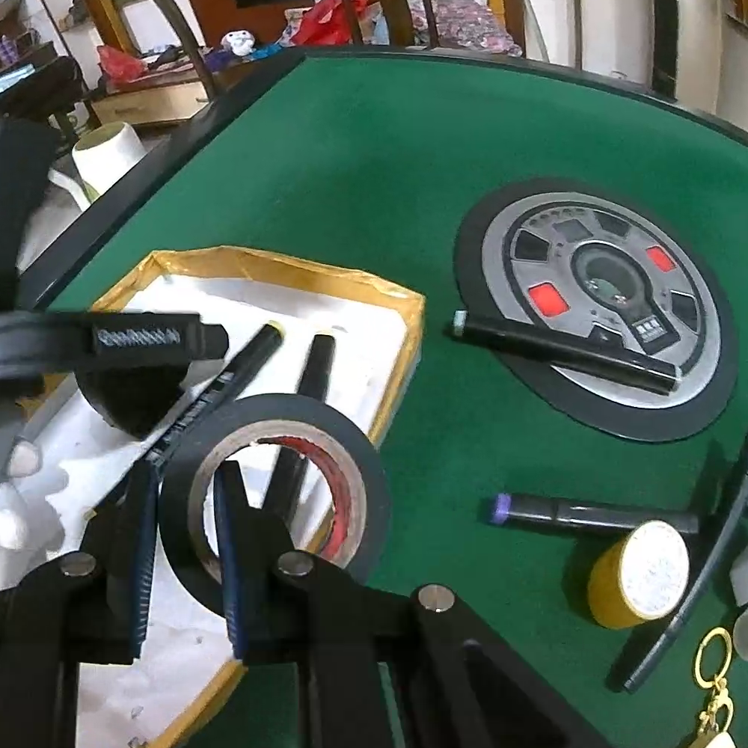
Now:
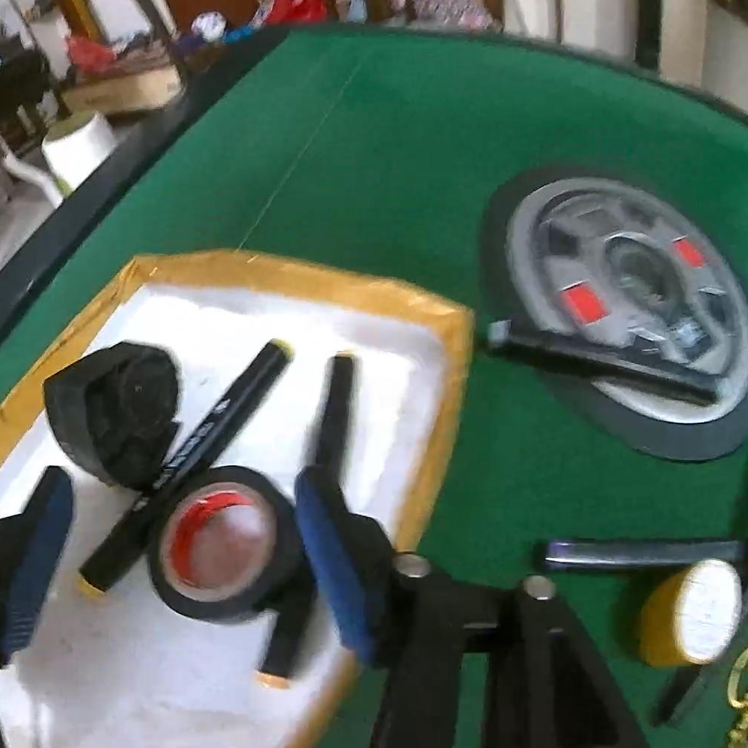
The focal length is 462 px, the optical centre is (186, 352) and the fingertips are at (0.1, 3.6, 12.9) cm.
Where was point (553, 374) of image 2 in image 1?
[511, 358]
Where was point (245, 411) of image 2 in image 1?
[244, 380]
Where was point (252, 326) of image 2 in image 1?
[249, 310]
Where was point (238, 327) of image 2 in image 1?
[238, 310]
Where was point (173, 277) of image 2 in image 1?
[185, 268]
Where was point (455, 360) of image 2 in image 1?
[408, 337]
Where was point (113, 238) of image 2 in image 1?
[134, 236]
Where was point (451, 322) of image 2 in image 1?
[408, 305]
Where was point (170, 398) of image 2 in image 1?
[179, 369]
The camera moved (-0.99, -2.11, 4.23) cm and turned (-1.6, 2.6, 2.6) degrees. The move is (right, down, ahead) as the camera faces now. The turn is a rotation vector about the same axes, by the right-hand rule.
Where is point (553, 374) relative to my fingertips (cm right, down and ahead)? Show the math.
Same point in image 1: (511, 358)
Lens distortion: too large to triangulate
Depth by eye: about 17.0 cm
Right of the camera: about 17.8 cm
Down from the camera: about 1.1 cm
From the fingertips = (right, down, depth) - fingertips = (17.8, 1.1, 17.0) - (0.1, 3.6, 12.9) = (17.7, -2.5, 4.1) cm
Between the fingers? no
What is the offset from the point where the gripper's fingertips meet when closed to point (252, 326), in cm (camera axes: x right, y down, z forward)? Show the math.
Same point in image 1: (249, 310)
Lens distortion: small
Without the rotation = (249, 310) rotated by (1.6, -2.6, -2.6) degrees = (226, 295)
Shift in y = 295 - 326 = -31 px
Pixels from centre = 295 - 352 = -57 px
Depth = (focal length * move down - pixels from centre * move ahead) / shift = (462 * (-2.11) - (-57) * 4.23) / (-31) = (-974.82 - (-241.11)) / (-31) = -733.71 / (-31) = 23.7 cm
Right of the camera = (x - centre x) * depth / focal length = (252 - 186) * 23.7 / 462 = 3.4 cm
Down from the camera = (y - centre y) * depth / focal length = (326 - 352) * 23.7 / 462 = -1.3 cm
From the fingertips = (right, down, depth) - fingertips = (3.4, -1.3, 23.7) - (0.1, 3.6, 12.9) = (3.3, -4.9, 10.8) cm
Between the fingers? no
